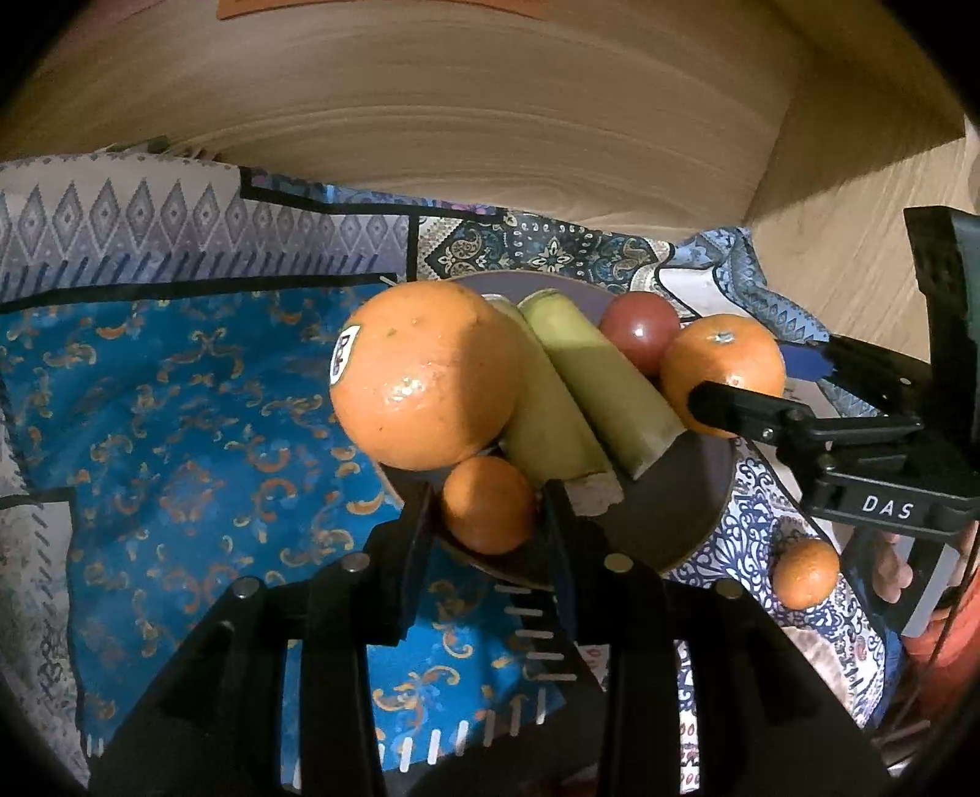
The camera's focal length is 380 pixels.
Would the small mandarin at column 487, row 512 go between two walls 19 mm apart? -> No.
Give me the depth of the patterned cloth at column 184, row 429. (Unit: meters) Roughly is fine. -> 0.14 m.
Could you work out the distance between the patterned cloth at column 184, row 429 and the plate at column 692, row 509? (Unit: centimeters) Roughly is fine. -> 25 cm.
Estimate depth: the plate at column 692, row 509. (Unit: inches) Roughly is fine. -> 6 in.
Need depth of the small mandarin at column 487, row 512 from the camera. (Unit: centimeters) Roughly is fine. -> 11 cm.
